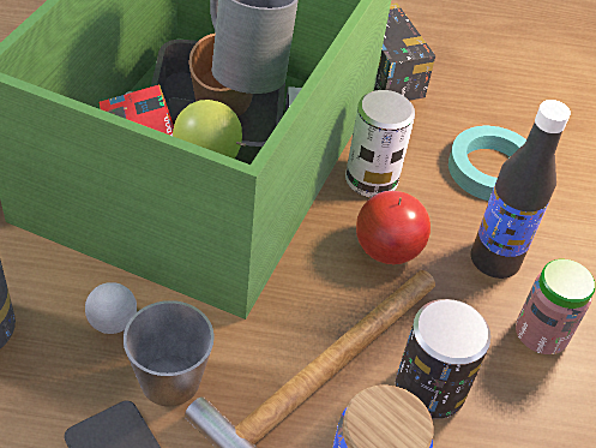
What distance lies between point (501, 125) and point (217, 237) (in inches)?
19.70

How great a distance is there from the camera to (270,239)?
94.5 cm

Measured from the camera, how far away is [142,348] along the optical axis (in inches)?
35.24

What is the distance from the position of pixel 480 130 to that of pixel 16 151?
0.578 m

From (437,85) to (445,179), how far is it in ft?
0.594

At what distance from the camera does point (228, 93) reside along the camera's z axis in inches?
42.32

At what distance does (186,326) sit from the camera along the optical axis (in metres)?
0.897

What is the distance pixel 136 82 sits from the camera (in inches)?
47.04

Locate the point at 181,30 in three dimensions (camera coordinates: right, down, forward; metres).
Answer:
(-0.161, -0.268, 1.257)

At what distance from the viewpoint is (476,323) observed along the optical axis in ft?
2.808

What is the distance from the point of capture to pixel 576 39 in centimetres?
135.6

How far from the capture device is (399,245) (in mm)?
985

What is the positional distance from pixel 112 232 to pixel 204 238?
0.119 meters

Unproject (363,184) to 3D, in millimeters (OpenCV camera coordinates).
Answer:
(79, -47, 1084)
